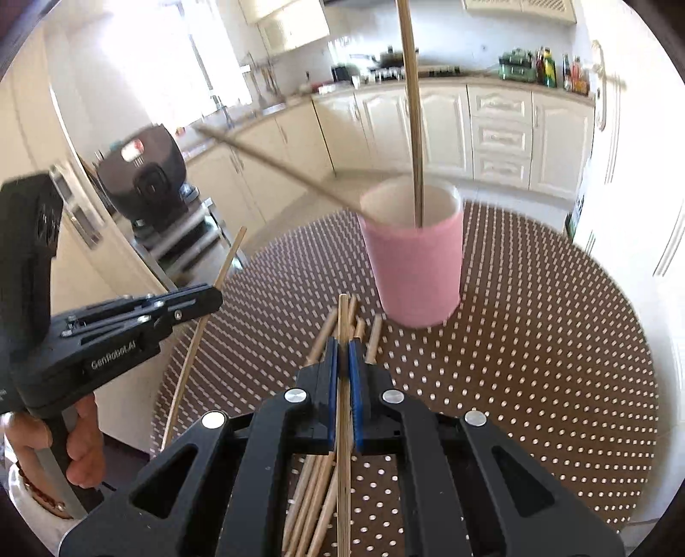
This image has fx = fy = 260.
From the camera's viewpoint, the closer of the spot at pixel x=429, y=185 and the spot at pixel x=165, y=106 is the spot at pixel x=429, y=185.
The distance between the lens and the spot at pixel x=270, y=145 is 158.3 cm.
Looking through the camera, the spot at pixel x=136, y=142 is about 51.3 cm away.
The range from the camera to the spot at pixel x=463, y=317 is 22.5 cm.
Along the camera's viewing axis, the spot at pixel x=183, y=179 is 68.1 cm out.
